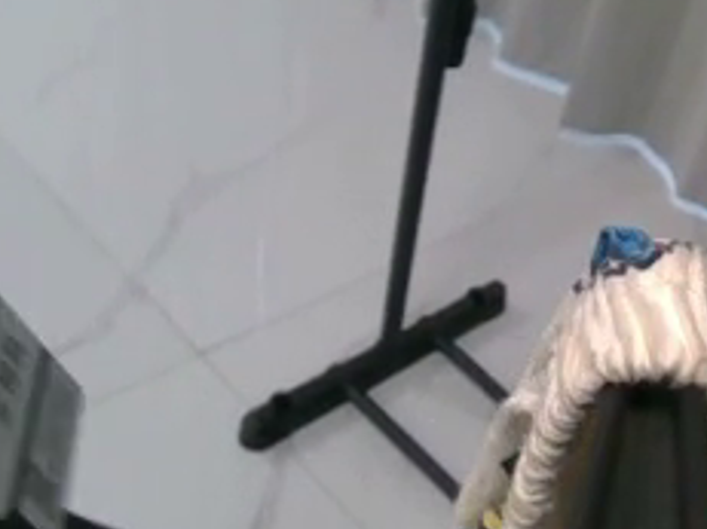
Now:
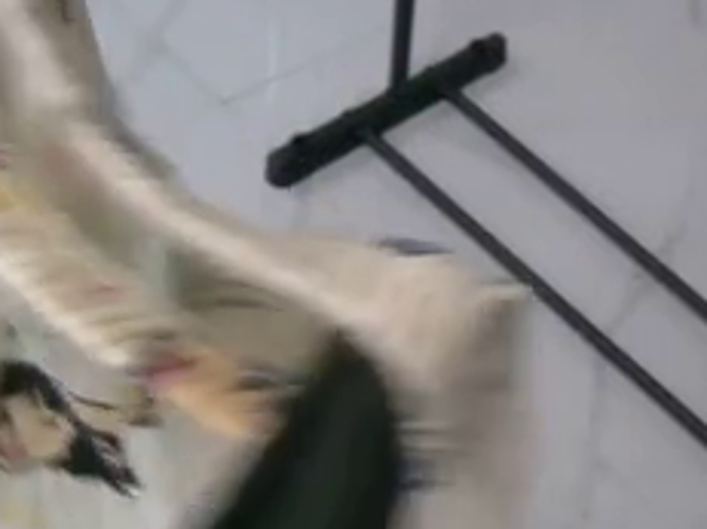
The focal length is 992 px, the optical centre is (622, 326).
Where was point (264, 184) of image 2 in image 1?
[238, 448]
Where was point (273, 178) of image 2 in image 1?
[248, 441]
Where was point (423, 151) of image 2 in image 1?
[412, 409]
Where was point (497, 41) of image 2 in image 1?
[496, 289]
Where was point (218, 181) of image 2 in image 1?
[190, 446]
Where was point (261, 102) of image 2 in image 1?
[242, 353]
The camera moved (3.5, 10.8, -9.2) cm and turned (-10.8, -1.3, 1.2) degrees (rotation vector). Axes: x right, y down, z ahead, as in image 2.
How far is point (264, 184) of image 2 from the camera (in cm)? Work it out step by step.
Match in image 1: (238, 448)
Lens distortion: small
Corrected for the turn = (238, 448) rotated by (10.8, 1.3, -1.2) degrees = (267, 268)
Parallax in y = 268 - 184 = 84 px
Pixels from centre = 268 - 326 = -58 px
Depth = (focal length * move down - pixels from centre * move ahead) / parallax = (992 * 10.8 - (-58) * (-9.2)) / 84 = (10713.6 - 533.6) / 84 = 10180 / 84 = 121.2 cm
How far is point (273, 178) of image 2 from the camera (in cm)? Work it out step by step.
Match in image 1: (248, 441)
Lens distortion: small
Corrected for the turn = (248, 441) rotated by (10.8, 1.3, -1.2) degrees = (276, 261)
Parallax in y = 261 - 178 = 83 px
Pixels from centre = 261 - 326 = -65 px
Depth = (focal length * move down - pixels from centre * move ahead) / parallax = (992 * 10.8 - (-65) * (-9.2)) / 83 = (10713.6 - 598) / 83 = 10115.6 / 83 = 121.9 cm
